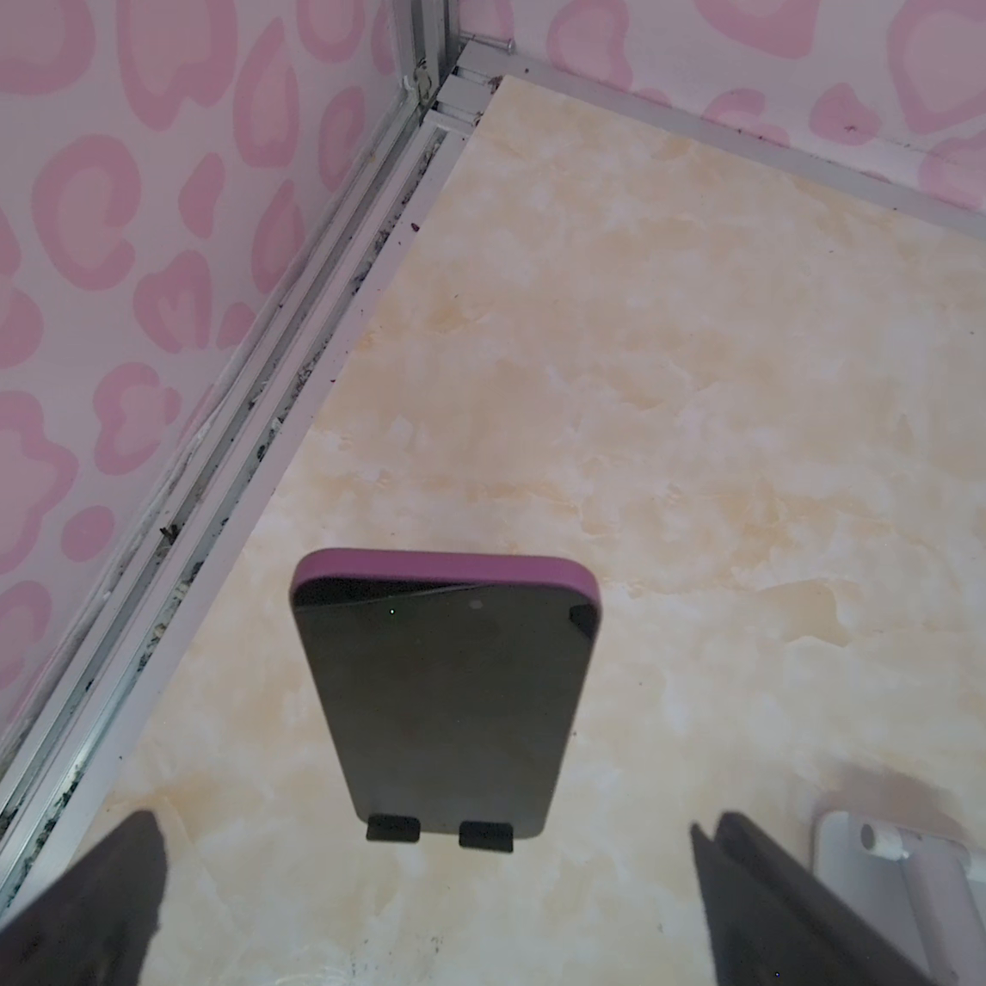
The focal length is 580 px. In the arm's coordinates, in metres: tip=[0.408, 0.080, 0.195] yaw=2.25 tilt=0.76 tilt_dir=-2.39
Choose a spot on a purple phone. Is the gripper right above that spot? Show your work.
Purple phone: pixel (449, 643)
Where the gripper would land: (445, 778)
Error right in the image ≈ 0.004 m
Error up in the image ≈ 0.034 m
Image right, in the arm's axes = (cos(yaw), sin(yaw)) = (cos(2.25), sin(2.25)) = (-0.628, 0.778)
Image up, in the arm's axes = (-sin(yaw), cos(yaw)) = (-0.778, -0.628)
Move = error right × image right + error up × image up = 0.004 × (-0.628, 0.778) + 0.034 × (-0.778, -0.628) = (-0.029, -0.018) m
Goal = tip + move = (0.408, 0.080) + (-0.029, -0.018) = (0.379, 0.062) m
Distance to move = √((-0.029)² + (-0.018)²) = 0.034 m
Lined up (within 0.02 m)? 0.034 ≥ 0.02, so no
